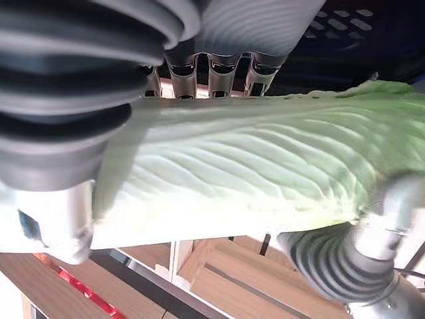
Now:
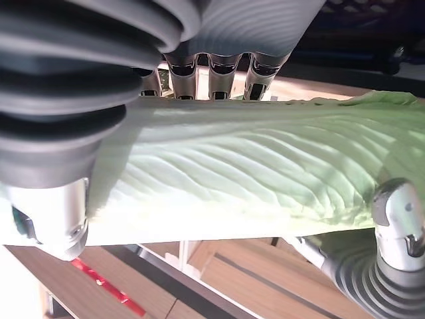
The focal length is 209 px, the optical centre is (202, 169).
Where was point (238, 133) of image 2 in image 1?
moved
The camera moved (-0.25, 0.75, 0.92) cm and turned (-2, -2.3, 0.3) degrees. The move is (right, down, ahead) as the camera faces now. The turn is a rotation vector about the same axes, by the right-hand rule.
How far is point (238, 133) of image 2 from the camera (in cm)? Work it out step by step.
Match in image 1: it moved, so can't triangulate
Depth by eye ≈ 10.0 cm
